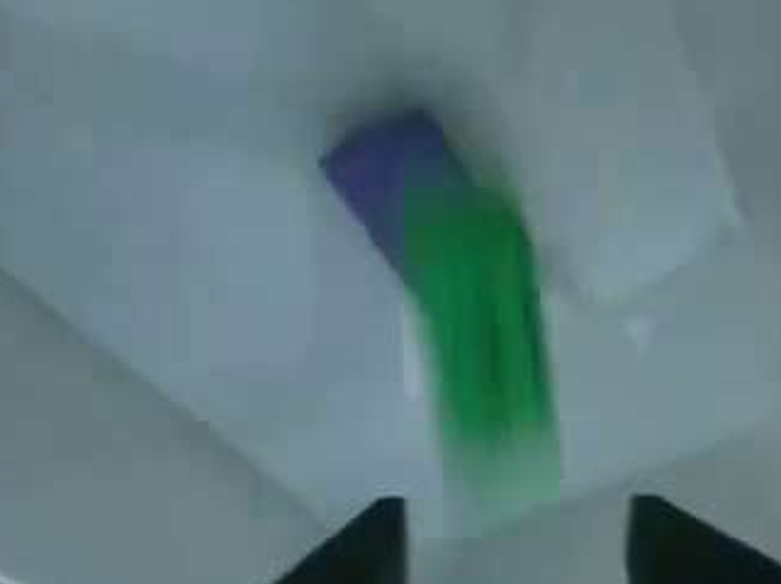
**If you want to line up with the purple eraser, is it a left or a right move?**
left

**How much approach distance remains between the fingertips and the purple eraser? Measure in cm.**
4.9

**on the wrist cam picture how far up or down is the purple eraser from where the fingers aim
Measure in cm.**
4.9 up

